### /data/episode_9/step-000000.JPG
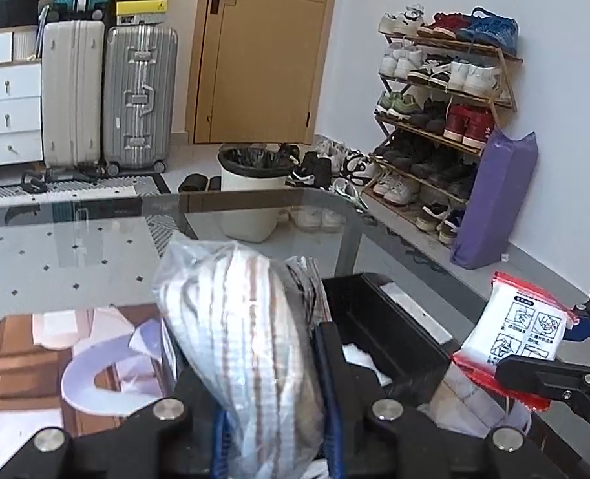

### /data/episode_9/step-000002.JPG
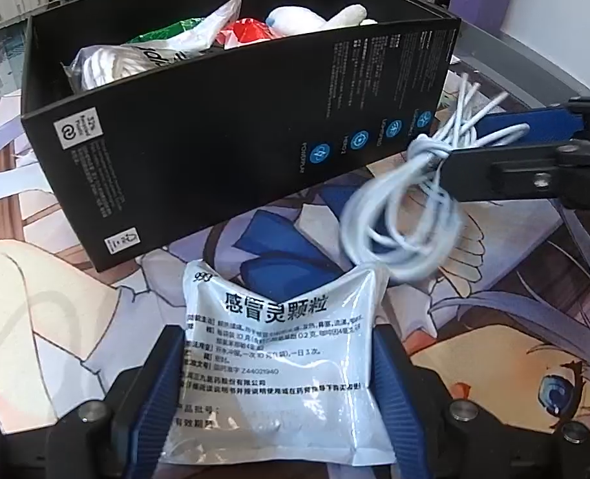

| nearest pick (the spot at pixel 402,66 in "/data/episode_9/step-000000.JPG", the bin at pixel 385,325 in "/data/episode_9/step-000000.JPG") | the bin at pixel 385,325 in "/data/episode_9/step-000000.JPG" |
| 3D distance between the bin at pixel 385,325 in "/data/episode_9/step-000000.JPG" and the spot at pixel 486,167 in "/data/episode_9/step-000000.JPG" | 1.31 m |
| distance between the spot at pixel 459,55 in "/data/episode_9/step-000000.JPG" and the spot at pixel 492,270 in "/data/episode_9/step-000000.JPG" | 0.92 m |
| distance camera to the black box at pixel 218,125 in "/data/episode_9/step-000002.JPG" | 0.12 m |
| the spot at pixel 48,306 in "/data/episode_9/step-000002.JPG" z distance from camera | 0.13 m |
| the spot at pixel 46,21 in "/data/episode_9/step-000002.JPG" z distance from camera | 0.15 m |
